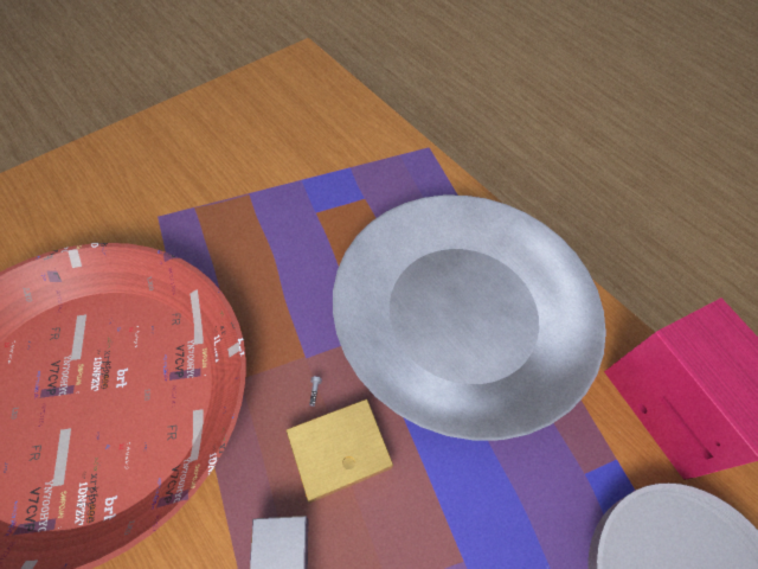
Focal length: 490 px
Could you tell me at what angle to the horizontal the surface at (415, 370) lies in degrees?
17 degrees
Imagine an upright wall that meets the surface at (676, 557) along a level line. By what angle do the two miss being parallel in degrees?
90 degrees
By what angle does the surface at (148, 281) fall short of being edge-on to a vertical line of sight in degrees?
44 degrees
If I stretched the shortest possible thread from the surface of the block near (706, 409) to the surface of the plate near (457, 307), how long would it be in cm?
1.2cm
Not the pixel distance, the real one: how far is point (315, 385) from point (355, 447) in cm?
6.3cm
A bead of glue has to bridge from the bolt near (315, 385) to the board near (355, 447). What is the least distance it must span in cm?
1.3cm
